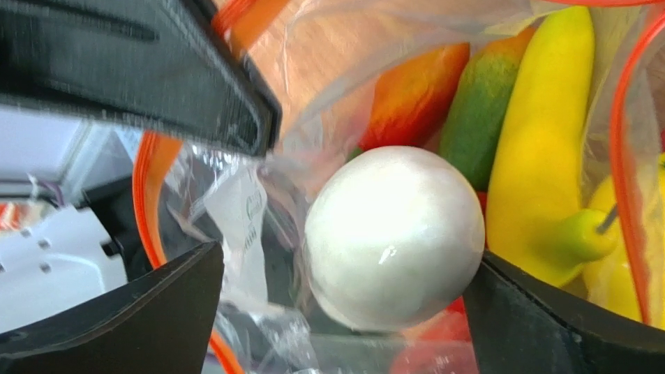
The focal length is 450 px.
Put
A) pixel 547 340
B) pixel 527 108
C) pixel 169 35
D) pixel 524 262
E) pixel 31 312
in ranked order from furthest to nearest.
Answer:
1. pixel 31 312
2. pixel 527 108
3. pixel 524 262
4. pixel 169 35
5. pixel 547 340

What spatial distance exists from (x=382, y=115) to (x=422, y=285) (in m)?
0.176

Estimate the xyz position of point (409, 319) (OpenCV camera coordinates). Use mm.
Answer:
(20, 35, 116)

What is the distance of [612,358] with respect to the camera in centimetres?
6.3

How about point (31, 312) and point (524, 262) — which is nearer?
point (524, 262)

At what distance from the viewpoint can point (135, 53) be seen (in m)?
0.111

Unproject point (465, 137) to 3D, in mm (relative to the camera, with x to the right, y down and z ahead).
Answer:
(75, -27, 252)

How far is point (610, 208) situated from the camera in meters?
0.174

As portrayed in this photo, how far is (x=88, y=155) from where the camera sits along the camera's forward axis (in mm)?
629

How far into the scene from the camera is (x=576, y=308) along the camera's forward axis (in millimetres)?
88

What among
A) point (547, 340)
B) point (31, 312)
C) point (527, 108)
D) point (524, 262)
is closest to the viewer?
point (547, 340)

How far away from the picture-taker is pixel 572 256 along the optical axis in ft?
0.565

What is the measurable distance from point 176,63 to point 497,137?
18.3 centimetres

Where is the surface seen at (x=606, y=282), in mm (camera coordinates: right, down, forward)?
(108, 38, 173)

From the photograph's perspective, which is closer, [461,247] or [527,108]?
[461,247]

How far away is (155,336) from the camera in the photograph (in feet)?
0.324

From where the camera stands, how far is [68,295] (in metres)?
0.288

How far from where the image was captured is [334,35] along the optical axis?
0.403m

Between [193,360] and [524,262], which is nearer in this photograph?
[193,360]

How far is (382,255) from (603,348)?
54mm

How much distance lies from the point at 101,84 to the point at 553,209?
6.62 inches

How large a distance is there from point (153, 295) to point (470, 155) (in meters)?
0.195

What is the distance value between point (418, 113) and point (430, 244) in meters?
0.176
